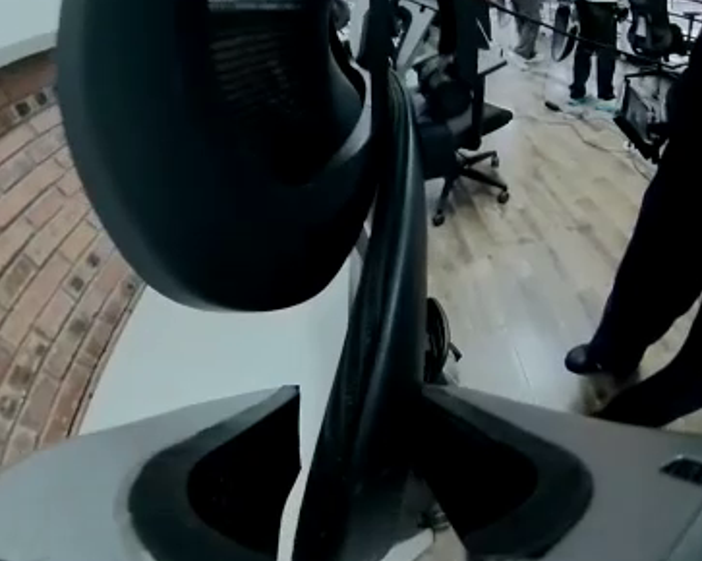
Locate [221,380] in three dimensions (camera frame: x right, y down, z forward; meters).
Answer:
(-0.208, 0.164, 0.448)

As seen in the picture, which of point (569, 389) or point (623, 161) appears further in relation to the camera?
point (623, 161)

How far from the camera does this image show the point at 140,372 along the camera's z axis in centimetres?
53.0

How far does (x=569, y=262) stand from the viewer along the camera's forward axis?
110.5 cm

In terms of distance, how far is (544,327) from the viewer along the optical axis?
3.303 feet

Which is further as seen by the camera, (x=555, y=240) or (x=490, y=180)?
(x=490, y=180)

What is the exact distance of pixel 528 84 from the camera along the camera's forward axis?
7.134ft

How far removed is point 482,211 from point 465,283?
1.592 feet

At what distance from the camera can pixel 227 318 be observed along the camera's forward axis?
540mm

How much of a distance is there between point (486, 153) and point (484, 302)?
3.277 feet

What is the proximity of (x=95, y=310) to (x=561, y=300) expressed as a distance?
1.547 m

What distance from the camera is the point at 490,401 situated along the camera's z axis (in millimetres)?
92

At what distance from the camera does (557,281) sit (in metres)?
1.081

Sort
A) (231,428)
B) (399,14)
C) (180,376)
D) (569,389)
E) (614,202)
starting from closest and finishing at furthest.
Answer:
(231,428) < (399,14) < (180,376) < (569,389) < (614,202)

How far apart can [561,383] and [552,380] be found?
0.036 meters

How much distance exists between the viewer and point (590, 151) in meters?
1.407

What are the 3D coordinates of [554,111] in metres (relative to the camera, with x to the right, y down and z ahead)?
(1.612, -1.299, 1.781)

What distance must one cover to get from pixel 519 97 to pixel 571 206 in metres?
1.534

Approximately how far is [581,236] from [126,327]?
174.8cm

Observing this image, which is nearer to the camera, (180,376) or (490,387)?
(180,376)

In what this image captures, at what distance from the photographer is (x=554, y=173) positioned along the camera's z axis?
4.695 ft

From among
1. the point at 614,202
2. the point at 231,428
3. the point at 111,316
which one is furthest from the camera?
the point at 614,202

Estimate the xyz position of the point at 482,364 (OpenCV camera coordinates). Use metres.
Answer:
(0.490, 0.324, 1.035)
